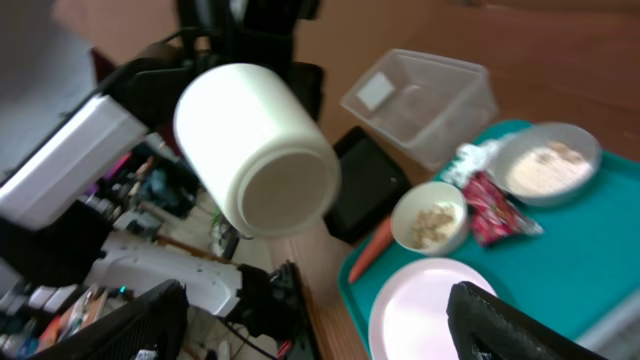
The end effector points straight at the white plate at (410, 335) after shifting 0.127m to the right and 0.310m down.
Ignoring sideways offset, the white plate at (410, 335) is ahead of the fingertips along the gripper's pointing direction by 0.243m.
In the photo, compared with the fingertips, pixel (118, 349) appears lower.
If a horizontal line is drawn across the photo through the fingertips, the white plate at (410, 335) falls below it.
